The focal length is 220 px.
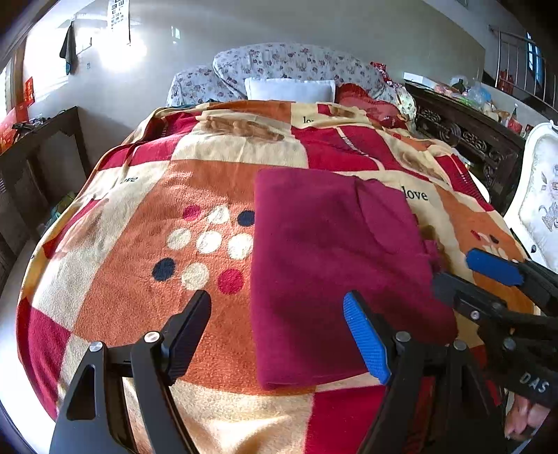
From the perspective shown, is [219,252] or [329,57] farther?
[329,57]

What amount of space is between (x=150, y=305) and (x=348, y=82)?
1.157 metres

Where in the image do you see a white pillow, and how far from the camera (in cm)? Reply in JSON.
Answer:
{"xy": [289, 89], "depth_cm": 76.1}

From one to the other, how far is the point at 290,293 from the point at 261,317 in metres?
0.029

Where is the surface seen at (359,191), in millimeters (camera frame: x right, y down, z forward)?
(94, -49, 228)

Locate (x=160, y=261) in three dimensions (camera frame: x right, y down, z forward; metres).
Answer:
(-0.139, 0.031, 0.226)

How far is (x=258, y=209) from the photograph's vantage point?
0.227 metres

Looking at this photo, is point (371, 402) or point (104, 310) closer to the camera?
point (371, 402)

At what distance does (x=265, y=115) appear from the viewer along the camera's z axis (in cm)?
54.3

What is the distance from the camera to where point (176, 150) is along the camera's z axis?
359 mm

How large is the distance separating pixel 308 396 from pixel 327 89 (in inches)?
40.89

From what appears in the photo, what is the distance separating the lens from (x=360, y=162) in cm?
35.3

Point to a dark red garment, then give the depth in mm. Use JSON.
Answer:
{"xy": [335, 265], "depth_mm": 166}

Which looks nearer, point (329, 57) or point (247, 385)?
point (247, 385)

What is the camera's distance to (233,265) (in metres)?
0.234

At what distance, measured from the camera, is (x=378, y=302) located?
0.465ft

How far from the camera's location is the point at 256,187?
0.856 ft

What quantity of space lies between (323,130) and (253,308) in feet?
1.682

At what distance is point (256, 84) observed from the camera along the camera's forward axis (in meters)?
0.776
